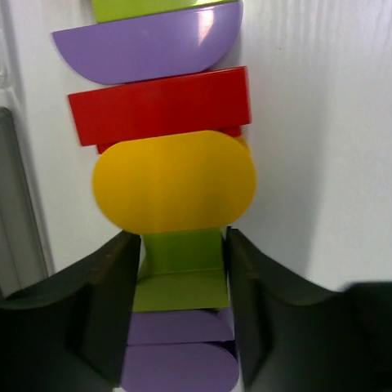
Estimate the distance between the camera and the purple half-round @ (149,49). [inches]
4.0
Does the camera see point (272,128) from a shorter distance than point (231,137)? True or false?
false
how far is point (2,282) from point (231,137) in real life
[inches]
6.3
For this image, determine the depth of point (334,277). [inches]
6.3
